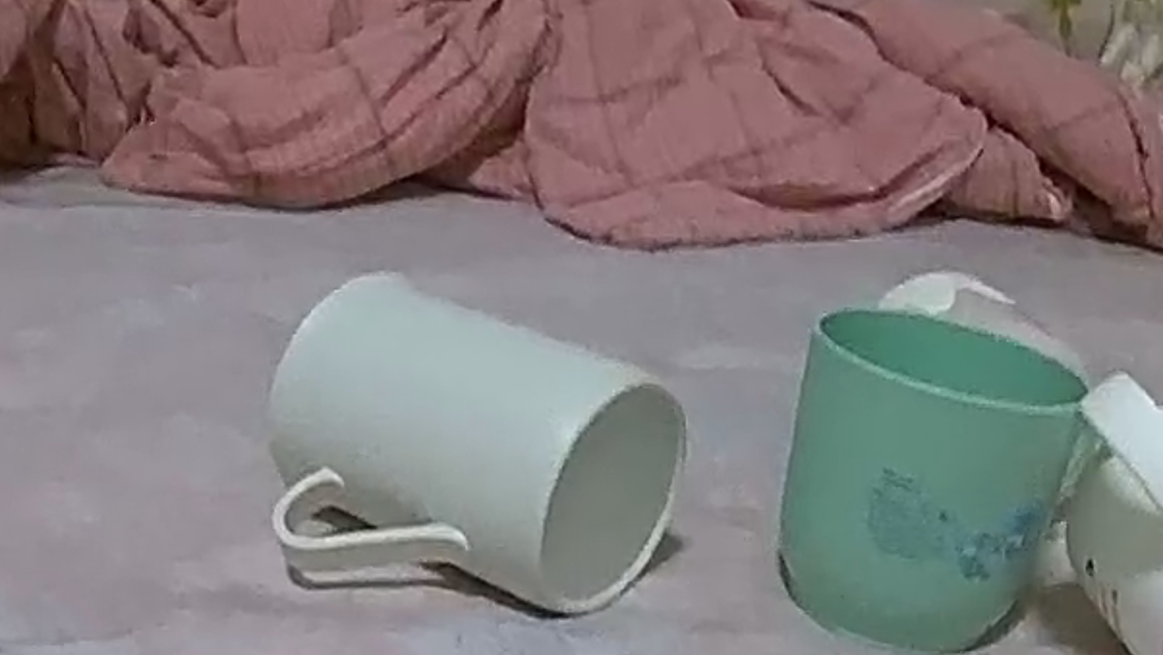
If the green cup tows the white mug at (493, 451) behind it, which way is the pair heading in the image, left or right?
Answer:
right
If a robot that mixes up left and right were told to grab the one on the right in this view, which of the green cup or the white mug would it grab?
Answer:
the white mug
